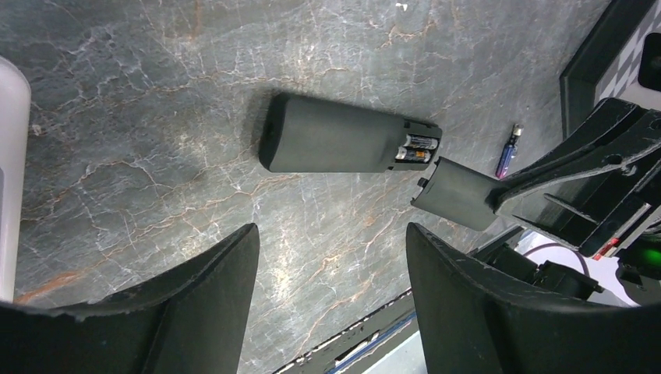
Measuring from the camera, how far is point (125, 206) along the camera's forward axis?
138mm

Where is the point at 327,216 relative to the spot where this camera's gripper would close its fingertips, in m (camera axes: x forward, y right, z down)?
(0.082, -0.004, 0.001)

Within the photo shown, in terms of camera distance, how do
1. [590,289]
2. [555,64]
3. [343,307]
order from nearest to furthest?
[343,307] < [555,64] < [590,289]

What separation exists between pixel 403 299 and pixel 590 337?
381 mm

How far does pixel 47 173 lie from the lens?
0.116m

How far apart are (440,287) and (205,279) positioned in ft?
0.215

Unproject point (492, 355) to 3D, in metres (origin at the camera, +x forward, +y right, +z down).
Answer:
(0.067, 0.031, 0.034)

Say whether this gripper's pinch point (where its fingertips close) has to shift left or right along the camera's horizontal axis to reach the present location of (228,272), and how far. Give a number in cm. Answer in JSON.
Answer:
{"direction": "left", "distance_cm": 3.1}

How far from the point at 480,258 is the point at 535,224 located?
0.327 metres

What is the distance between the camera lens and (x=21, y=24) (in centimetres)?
9.5

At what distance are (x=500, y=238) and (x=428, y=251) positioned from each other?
53.3 cm

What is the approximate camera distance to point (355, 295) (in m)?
0.317

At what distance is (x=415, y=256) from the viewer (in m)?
0.127

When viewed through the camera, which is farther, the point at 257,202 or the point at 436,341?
the point at 257,202

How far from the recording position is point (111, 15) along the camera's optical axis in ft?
0.350

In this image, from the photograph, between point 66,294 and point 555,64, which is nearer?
point 66,294

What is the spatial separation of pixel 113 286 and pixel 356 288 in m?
0.206

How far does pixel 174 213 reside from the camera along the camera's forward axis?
0.507ft

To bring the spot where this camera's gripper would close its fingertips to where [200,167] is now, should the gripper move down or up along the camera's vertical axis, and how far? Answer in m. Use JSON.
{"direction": "up", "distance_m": 0.028}

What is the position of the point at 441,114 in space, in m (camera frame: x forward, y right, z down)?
(0.262, 0.082, -0.058)

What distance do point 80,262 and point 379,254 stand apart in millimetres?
225

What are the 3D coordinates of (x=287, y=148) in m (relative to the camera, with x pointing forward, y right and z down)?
(0.162, -0.023, -0.019)

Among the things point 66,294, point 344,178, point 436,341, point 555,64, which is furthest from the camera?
point 555,64

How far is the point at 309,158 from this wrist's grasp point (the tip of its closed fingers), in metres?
0.044

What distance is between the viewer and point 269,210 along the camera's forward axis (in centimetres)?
19.3

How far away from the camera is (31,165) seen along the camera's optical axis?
112 mm

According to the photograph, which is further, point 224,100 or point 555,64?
point 555,64
